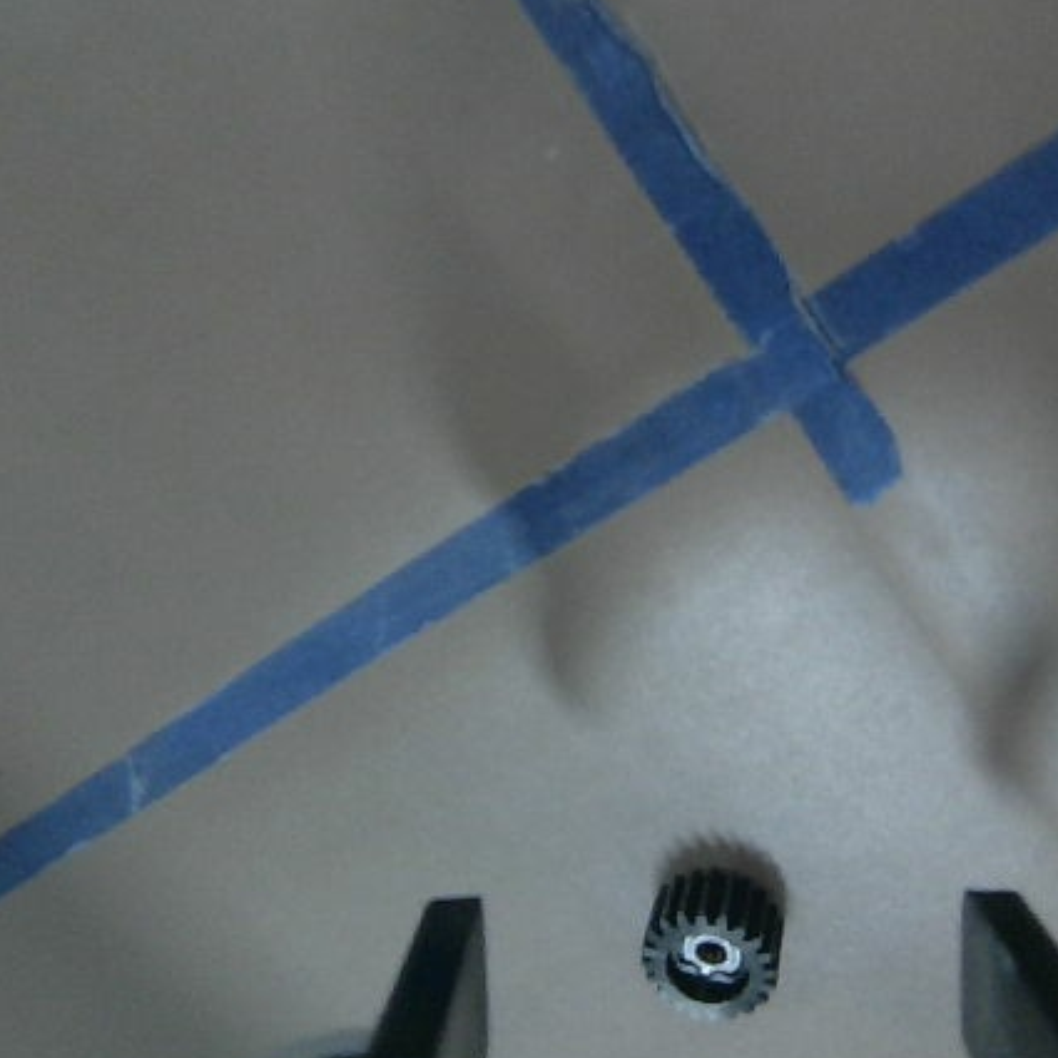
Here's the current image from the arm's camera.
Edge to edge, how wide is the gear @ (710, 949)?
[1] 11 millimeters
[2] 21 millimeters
[2] 21 millimeters
